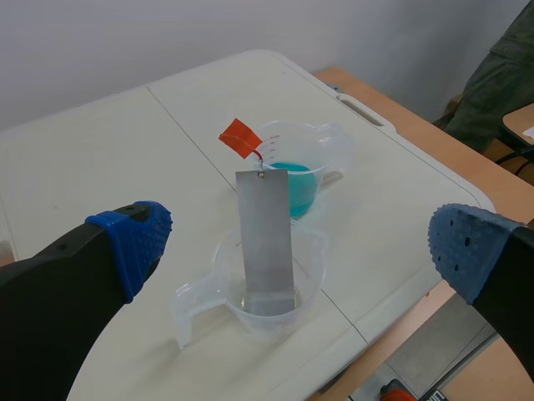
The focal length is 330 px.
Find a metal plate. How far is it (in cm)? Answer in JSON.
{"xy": [262, 196], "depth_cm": 27.8}
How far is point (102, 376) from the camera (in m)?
0.281
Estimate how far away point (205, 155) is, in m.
0.463
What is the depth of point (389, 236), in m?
0.384
